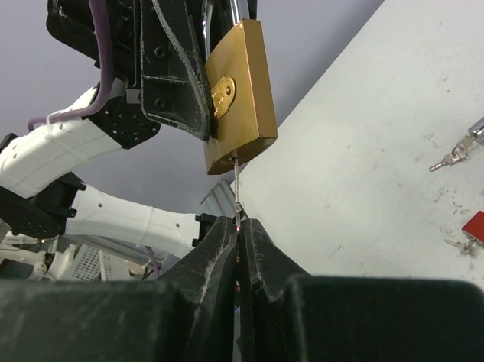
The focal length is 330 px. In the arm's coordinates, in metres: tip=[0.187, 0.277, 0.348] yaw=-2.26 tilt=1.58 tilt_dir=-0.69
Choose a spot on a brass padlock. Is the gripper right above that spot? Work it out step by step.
Brass padlock: at (245, 135)
Where the gripper would land: (481, 355)
Error right in the picture ~ 0.029 m, after correcting for the viewing angle (in raw pixels, the point is left of the landing spot)
Error up in the picture ~ 0.017 m
Picture right, in the arm's axes = (cos(yaw), sin(yaw)) = (cos(-2.26), sin(-2.26)) = (-0.636, -0.772)
Picture up, in the arm's axes = (-sin(yaw), cos(yaw)) = (0.772, -0.636)
Move = error right * picture right + error up * picture up = 0.029 * (-0.636, -0.772) + 0.017 * (0.772, -0.636) = (-0.005, -0.033) m
Target = tip + move = (0.187, 0.277) + (-0.005, -0.033) = (0.182, 0.244) m
Length of the move = sqrt((-0.005)**2 + (-0.033)**2) = 0.033 m
Lined up (within 0.02 m)? 0.033 >= 0.02, so no
